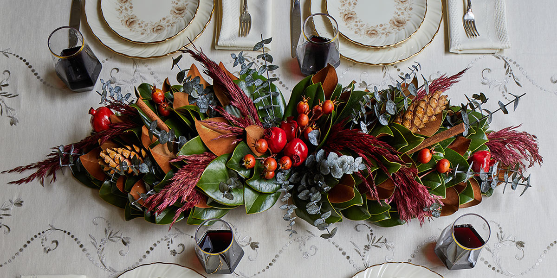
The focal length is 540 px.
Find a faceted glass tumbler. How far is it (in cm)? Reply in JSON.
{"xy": [463, 241], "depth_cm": 97.1}
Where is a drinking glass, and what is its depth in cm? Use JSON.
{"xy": [73, 59], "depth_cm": 107.8}
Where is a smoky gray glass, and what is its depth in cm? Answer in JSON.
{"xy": [217, 247], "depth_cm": 96.9}
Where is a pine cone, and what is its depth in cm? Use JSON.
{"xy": [423, 111], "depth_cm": 93.2}
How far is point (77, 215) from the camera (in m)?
1.035
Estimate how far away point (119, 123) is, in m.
0.986
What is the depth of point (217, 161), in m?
0.937
